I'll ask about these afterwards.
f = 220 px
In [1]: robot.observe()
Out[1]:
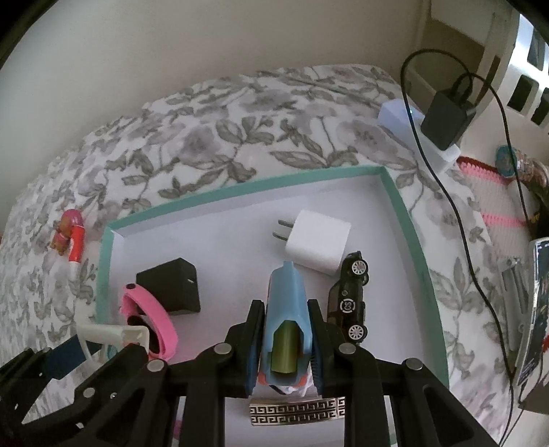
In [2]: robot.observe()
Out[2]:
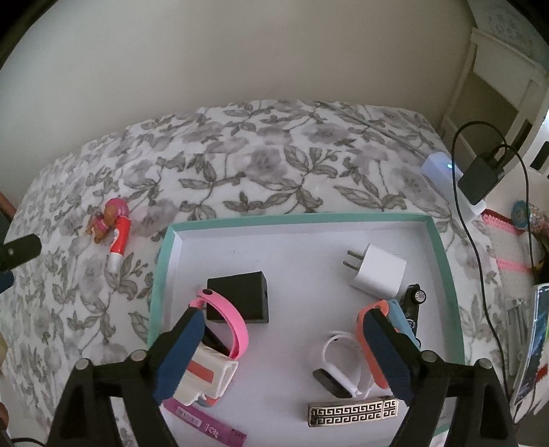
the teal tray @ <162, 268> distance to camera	20.1cm
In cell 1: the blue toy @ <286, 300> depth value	9.7cm
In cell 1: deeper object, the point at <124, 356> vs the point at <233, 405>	the point at <233, 405>
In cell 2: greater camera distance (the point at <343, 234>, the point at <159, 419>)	the point at <343, 234>
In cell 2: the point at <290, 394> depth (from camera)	15.2cm
